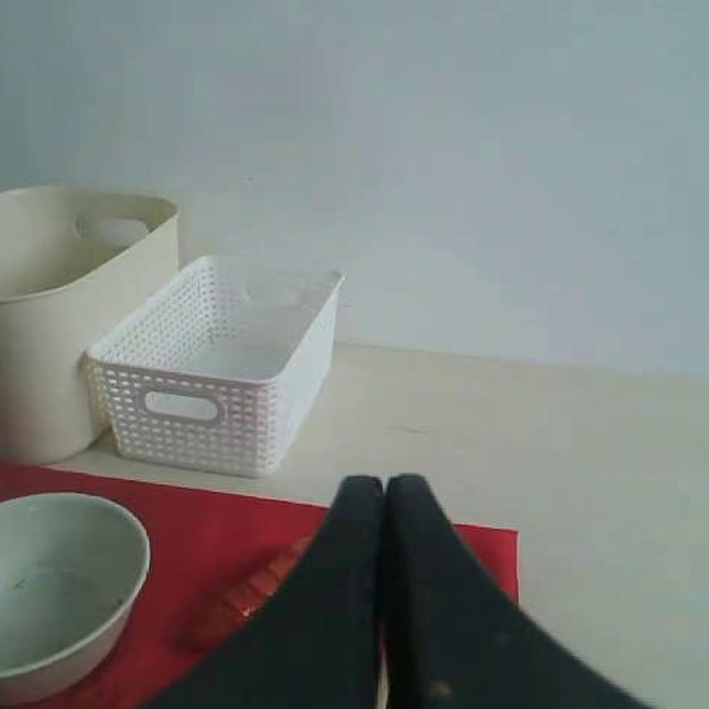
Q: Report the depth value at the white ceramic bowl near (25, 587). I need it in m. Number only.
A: 0.430
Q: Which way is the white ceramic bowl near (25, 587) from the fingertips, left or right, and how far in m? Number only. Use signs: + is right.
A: -0.206
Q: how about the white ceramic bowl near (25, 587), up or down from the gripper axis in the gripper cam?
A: down
